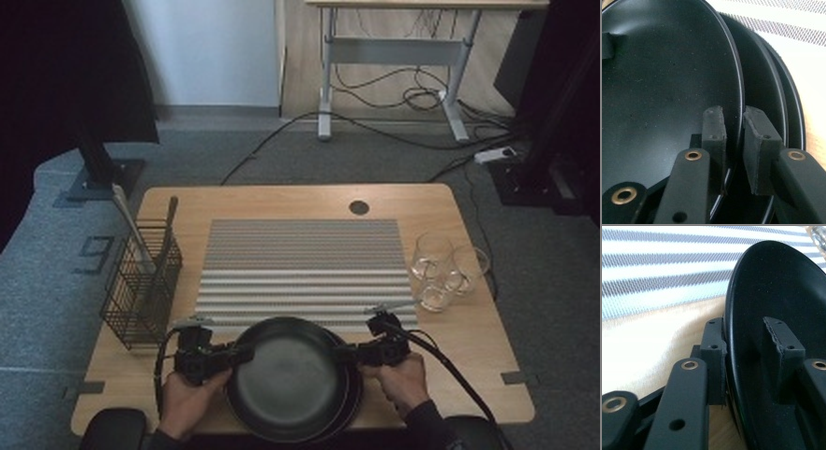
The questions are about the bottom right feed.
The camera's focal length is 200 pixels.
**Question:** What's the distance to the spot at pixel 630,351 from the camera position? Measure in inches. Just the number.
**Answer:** 4.9

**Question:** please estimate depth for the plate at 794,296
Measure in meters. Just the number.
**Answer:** 0.178

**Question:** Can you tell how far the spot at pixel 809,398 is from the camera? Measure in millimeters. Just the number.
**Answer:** 65

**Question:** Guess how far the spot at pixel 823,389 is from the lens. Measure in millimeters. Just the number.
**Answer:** 58

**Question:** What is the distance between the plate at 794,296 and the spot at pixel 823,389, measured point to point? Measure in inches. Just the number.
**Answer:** 5.4

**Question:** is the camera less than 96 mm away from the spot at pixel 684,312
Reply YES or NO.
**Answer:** NO

